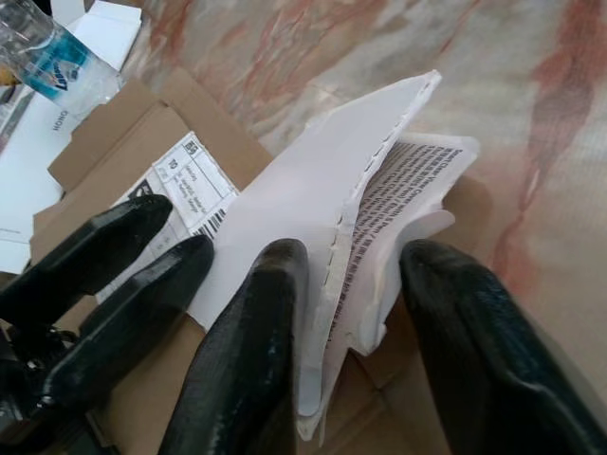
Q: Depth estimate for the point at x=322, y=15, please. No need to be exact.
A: approx. 0.23m
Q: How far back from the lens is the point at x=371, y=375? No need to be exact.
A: approx. 0.11m
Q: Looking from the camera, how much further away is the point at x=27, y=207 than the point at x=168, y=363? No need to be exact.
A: approx. 0.14m
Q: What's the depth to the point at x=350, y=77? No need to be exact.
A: approx. 0.19m
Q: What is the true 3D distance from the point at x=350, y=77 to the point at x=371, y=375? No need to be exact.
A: approx. 0.14m
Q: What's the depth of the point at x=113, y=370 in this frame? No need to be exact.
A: approx. 0.14m
